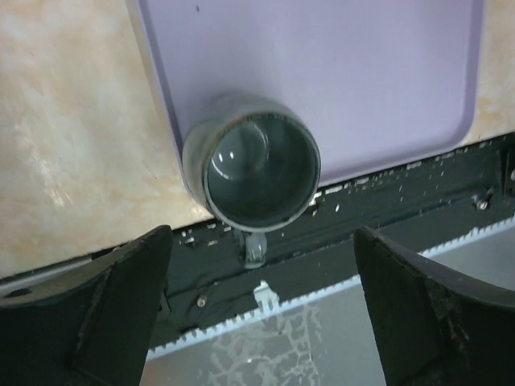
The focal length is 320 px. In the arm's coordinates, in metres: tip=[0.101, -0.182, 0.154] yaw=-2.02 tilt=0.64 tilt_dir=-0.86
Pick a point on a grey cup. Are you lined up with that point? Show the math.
Grey cup: pixel (251, 173)
Where the gripper would land if it went straight down: (221, 174)
Gap right in the image ≈ 0.026 m
Gap up in the image ≈ -0.001 m
Image right, in the arm's axes = (cos(yaw), sin(yaw)) = (cos(-2.02), sin(-2.02)) = (-0.434, -0.901)
Image up, in the arm's axes = (-sin(yaw), cos(yaw)) = (0.901, -0.434)
Move = gap right × image right + gap up × image up = 0.026 × (-0.434, -0.901) + (-0.001) × (0.901, -0.434) = (-0.012, -0.023) m
Goal = tip + move = (0.101, -0.182) + (-0.012, -0.023) = (0.089, -0.205) m
Length of the move = √((-0.012)² + (-0.023)²) = 0.026 m
Lined up (within 0.02 m)? 0.026 ≥ 0.02, so no
